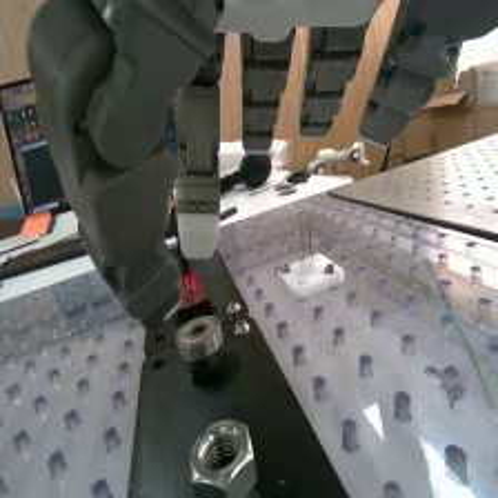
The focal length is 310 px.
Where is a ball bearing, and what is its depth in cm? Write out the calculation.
Pixel: (201, 336)
Endpoints: (178, 350), (221, 328)
Size in pixels = sqrt((221 - 178)^2 + (350 - 328)^2) = 48 px
Actual size: about 2.3 cm
Distance from the camera = focal length * actual size / size in pixels = 310 * 2.3 / 48 = 14.9 cm
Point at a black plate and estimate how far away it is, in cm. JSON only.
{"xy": [161, 445], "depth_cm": 12.2}
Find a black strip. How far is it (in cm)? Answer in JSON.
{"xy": [265, 416], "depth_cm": 12.3}
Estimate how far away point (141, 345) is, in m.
0.210
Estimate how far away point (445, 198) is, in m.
0.319
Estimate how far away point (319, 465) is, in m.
0.101
